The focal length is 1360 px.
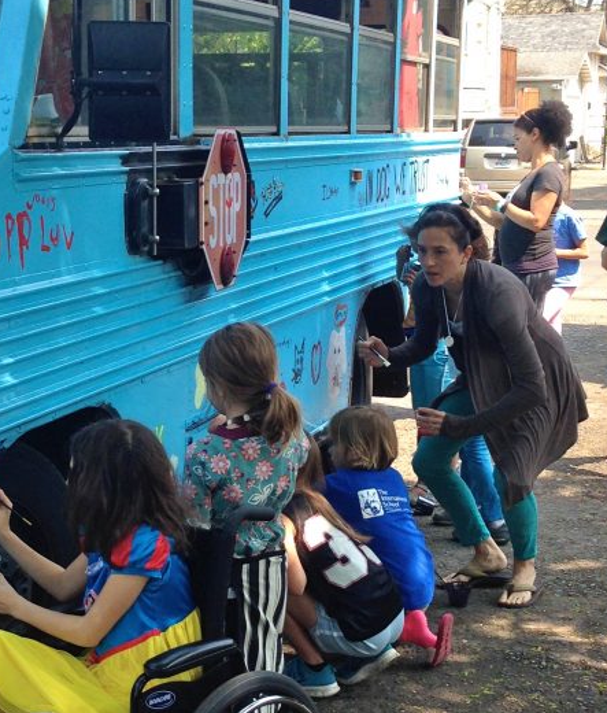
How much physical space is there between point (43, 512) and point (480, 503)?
2.65 metres

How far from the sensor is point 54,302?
3.43 metres

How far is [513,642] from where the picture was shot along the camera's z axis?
4.90 m

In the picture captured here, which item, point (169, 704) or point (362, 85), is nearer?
point (169, 704)

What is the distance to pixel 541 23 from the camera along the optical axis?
5995cm

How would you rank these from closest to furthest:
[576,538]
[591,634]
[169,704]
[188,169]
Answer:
1. [169,704]
2. [188,169]
3. [591,634]
4. [576,538]

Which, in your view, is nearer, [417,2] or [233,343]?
[233,343]

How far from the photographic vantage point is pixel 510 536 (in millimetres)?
5399

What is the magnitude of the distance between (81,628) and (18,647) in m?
0.16

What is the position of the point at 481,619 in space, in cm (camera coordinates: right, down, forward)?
(66, 97, 513)

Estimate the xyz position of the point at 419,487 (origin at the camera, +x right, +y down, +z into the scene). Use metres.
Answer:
(0.57, 0.64, 6.76)

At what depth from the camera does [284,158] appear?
17.1 feet

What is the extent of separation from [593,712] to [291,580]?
1.09m

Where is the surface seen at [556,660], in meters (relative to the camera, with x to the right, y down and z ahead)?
(0.86, 1.04, 4.74)

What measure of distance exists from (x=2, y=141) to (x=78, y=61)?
0.38m

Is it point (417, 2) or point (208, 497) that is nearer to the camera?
point (208, 497)

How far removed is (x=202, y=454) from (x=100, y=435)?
1.60 feet

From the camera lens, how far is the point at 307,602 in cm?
415

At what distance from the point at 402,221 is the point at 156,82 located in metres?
4.12

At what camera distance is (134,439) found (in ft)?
9.71

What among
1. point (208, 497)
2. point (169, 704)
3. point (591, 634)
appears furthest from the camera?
point (591, 634)

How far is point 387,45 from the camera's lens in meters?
6.66

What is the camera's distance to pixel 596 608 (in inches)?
206
